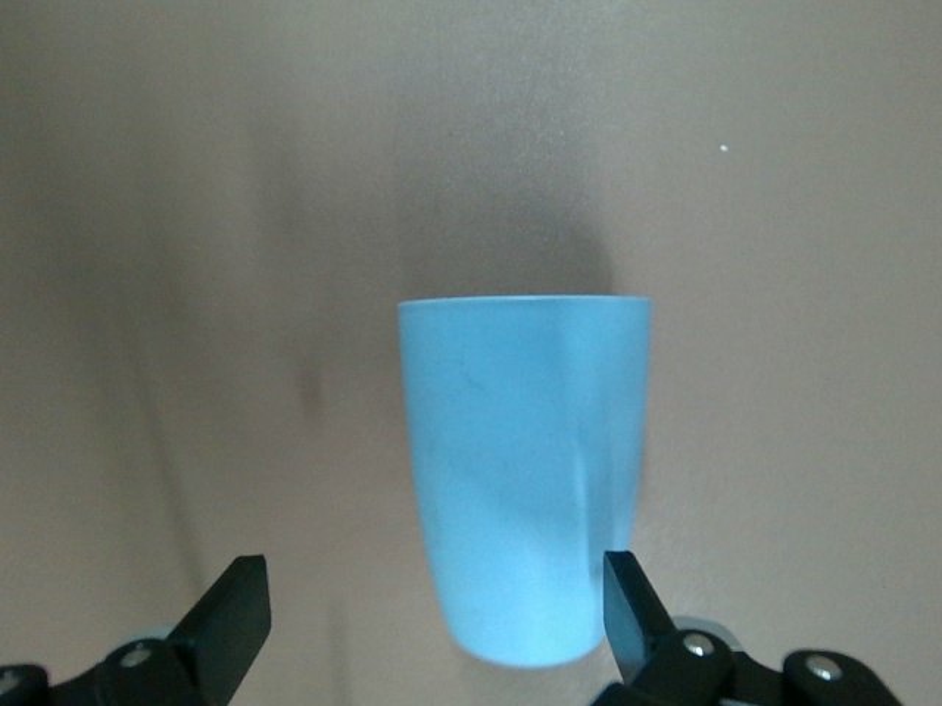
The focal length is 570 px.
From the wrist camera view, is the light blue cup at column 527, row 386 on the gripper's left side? No.
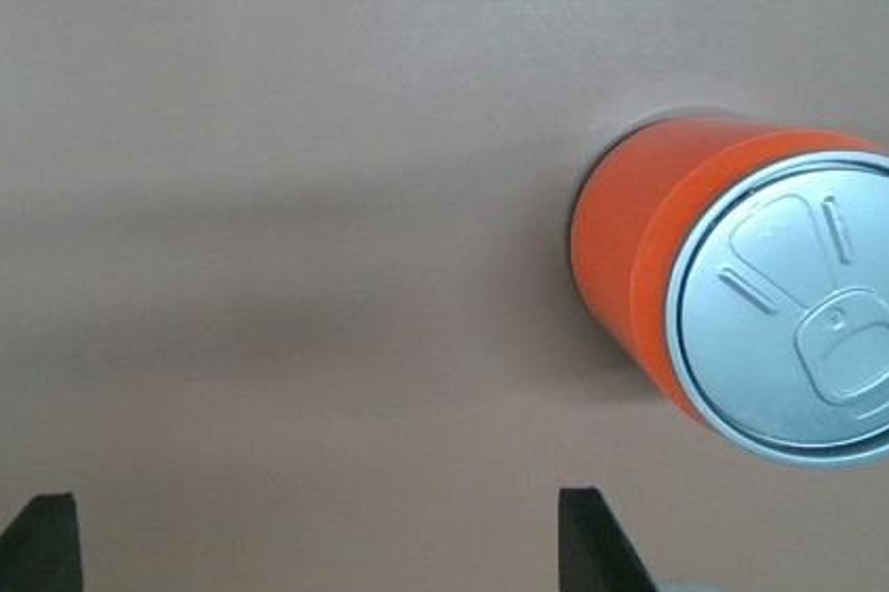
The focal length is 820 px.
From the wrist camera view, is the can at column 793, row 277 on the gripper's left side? No.
